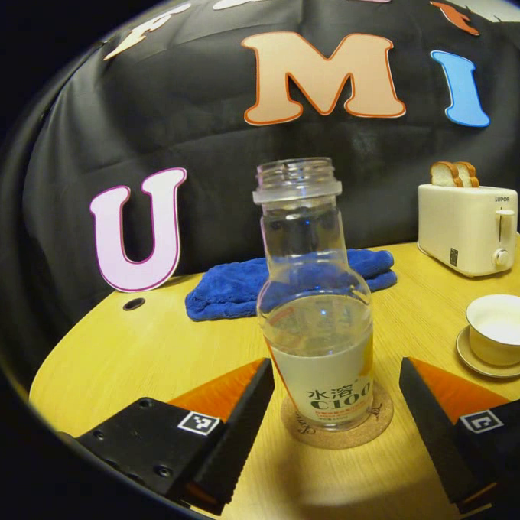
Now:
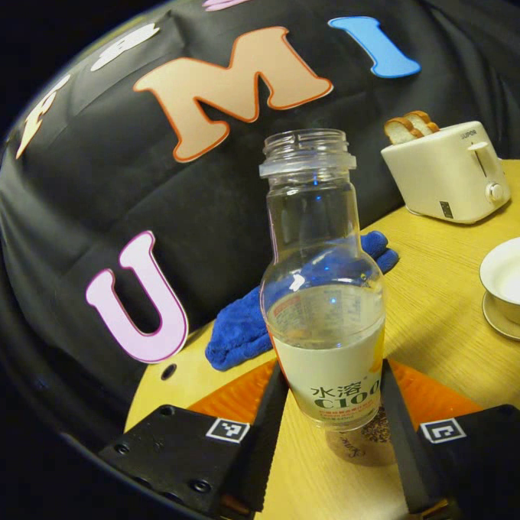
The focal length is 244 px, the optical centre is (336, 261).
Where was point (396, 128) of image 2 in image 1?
[442, 171]
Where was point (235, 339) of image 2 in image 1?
[222, 295]
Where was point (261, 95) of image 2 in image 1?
[342, 95]
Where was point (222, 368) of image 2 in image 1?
[195, 318]
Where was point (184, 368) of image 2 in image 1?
[152, 306]
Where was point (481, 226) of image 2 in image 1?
[477, 282]
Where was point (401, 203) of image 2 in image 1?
[414, 239]
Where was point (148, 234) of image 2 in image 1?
[182, 171]
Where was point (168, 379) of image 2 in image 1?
[130, 311]
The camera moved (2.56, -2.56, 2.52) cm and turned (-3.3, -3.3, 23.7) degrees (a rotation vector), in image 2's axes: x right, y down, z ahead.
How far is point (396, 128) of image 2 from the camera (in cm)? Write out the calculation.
Same point in image 1: (442, 171)
Lens distortion: too large to triangulate
Depth by eye ~ 33.8 cm
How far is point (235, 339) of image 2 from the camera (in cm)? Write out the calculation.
Same point in image 1: (222, 295)
Lens distortion: too large to triangulate
Depth by eye ~ 29.9 cm
